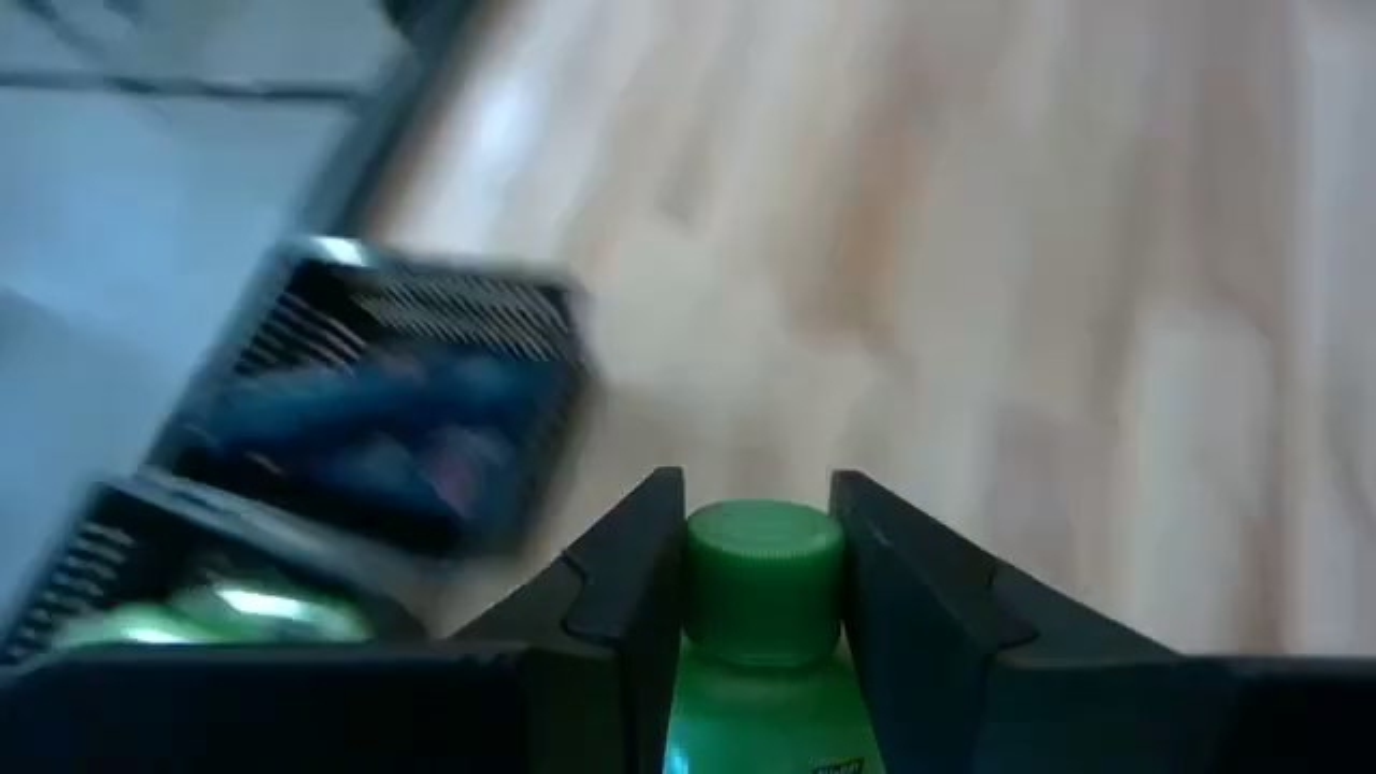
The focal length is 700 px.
Is the measured width of the cap seen at [766, 545] below 3.3 cm? Reply YES or NO. -> YES.
Relative to the cap seen at [766, 545], where is the green bottle seen at [770, 717] along the camera's left/right, up/down and forward/back axes? Report lengths in centimetres. Positive means right and up and forward. -> +0.0, -2.0, -0.3
